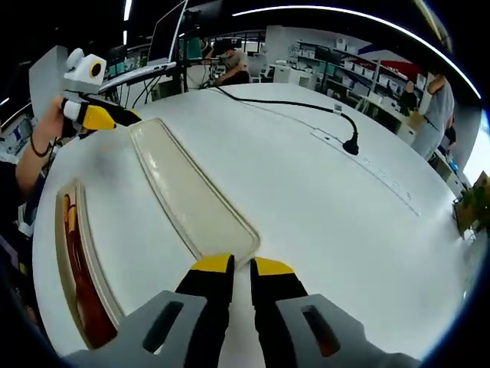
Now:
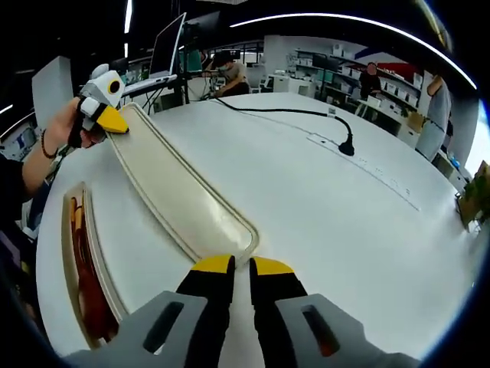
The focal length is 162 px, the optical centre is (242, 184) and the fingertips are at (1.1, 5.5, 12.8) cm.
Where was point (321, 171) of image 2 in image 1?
[326, 170]
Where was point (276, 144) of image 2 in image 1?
[280, 139]
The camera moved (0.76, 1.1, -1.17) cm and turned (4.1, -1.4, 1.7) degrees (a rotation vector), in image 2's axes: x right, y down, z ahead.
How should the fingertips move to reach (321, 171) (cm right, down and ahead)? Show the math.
In image 1: (326, 170)
Lens distortion: small
Without the rotation = (326, 170) rotated by (-4.1, 1.4, -1.7) degrees = (330, 179)
Parallax in x = 330 − 321 = 9 px, too small to triangulate
Depth by eye ≈ 22.7 cm
Right of the camera ≈ 12.0 cm
Down from the camera ≈ -2.0 cm
Offset = (right, down, depth) − fingertips = (12.0, -2.0, 22.7) − (1.1, 5.5, 12.8) = (10.9, -7.5, 9.9) cm
Is that point where the fingertips would close? no
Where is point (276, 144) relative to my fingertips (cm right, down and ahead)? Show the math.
In image 1: (280, 139)
Lens distortion: small
Without the rotation = (280, 139) rotated by (-4.1, 1.4, -1.7) degrees = (282, 150)
Parallax in x = 282 − 276 = 6 px, too small to triangulate
Depth by eye ≈ 28.6 cm
Right of the camera ≈ 6.2 cm
Down from the camera ≈ -7.3 cm
Offset = (right, down, depth) − fingertips = (6.2, -7.3, 28.6) − (1.1, 5.5, 12.8) = (5.1, -12.8, 15.8) cm
Is that point where the fingertips would close? no
